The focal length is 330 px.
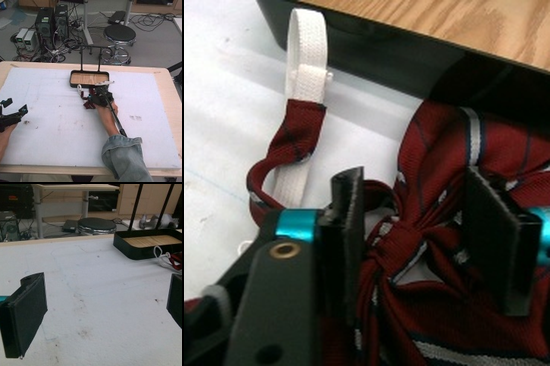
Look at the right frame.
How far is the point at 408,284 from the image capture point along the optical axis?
85 millimetres

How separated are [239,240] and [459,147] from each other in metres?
0.08

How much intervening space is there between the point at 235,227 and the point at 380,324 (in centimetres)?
6.7

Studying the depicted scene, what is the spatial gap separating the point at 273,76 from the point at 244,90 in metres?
0.01

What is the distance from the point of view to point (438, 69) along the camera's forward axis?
121 mm

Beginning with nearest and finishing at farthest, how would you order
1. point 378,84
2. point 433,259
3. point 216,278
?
point 433,259 → point 216,278 → point 378,84

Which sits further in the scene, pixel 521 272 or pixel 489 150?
pixel 489 150

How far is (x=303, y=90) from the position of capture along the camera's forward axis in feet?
0.40

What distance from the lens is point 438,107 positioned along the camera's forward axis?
0.417ft

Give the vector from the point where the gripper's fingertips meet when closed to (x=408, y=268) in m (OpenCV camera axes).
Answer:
(-0.001, 0.018, -0.017)

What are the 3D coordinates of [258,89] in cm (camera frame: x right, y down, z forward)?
(-5.1, -4.4, 15.9)

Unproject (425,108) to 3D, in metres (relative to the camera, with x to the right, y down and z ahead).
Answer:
(0.023, -0.029, 0.128)

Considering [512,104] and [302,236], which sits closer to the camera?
[302,236]

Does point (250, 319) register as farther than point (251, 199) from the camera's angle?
No

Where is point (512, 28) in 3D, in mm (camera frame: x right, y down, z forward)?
(64, -68, 142)

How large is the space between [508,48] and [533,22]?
2.1 centimetres

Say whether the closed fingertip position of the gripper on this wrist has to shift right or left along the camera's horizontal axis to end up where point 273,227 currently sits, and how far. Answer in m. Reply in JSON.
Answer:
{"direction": "left", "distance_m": 0.034}

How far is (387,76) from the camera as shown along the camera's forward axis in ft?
0.46

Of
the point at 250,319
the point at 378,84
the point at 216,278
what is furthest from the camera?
the point at 378,84

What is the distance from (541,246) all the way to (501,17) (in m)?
0.12

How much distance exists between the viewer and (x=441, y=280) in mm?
89

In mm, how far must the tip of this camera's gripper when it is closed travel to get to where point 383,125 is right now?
39

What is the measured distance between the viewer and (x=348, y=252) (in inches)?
2.78

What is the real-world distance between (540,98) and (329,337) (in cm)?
9.6

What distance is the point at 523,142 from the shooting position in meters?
0.11

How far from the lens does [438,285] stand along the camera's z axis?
0.08 meters

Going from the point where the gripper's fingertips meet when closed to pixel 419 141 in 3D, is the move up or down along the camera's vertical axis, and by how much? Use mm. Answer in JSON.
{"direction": "up", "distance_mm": 22}
